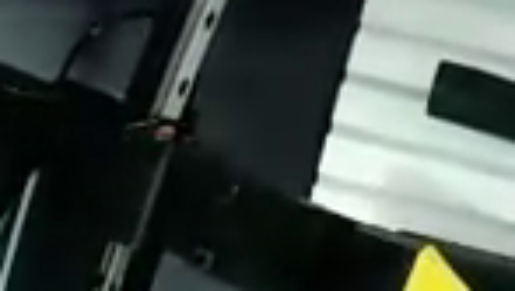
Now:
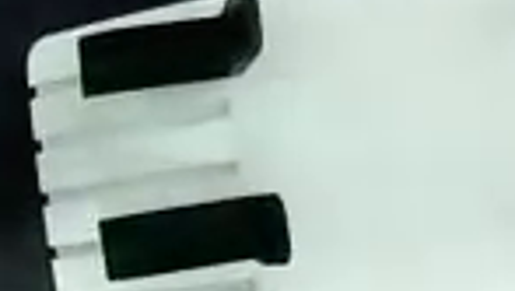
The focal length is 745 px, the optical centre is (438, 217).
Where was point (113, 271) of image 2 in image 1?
[435, 109]
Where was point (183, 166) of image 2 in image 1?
[511, 54]
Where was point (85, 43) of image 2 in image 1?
out of view
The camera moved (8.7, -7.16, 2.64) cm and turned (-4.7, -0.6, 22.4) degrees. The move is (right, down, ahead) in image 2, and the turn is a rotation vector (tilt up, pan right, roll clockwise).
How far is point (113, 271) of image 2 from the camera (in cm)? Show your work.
Same point in image 1: (435, 109)
Lens distortion: too large to triangulate
Estimated depth ~ 22.0 cm
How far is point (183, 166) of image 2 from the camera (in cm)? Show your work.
Same point in image 1: (511, 54)
Lens distortion: too large to triangulate
Estimated depth ~ 24.1 cm
